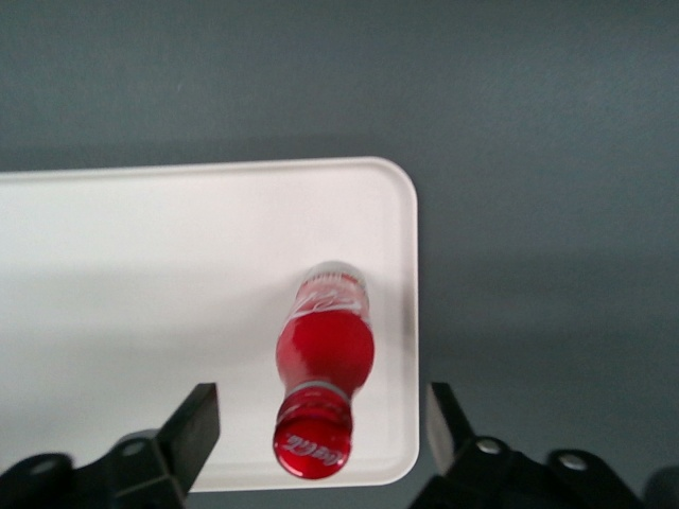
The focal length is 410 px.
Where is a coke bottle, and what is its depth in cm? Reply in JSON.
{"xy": [323, 350], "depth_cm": 18.7}
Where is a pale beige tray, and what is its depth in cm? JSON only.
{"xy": [159, 298], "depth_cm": 30.2}
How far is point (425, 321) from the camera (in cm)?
31.2
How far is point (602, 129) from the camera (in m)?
0.288
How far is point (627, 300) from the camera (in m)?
0.311
